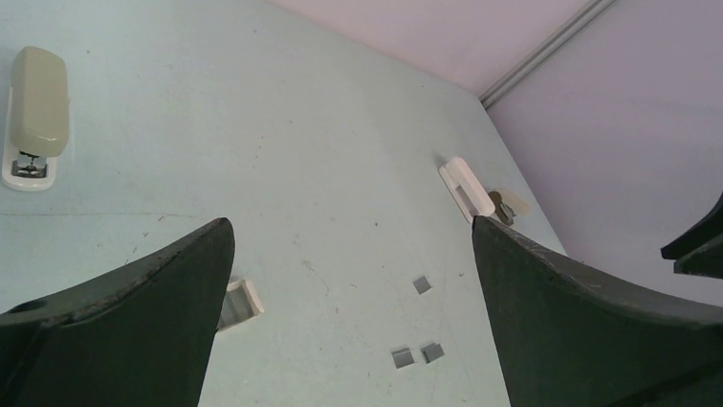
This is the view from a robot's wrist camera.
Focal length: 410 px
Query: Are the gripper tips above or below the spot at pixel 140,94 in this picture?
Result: below
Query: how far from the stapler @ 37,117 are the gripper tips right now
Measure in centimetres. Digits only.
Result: 23.7
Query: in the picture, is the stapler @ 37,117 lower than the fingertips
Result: no
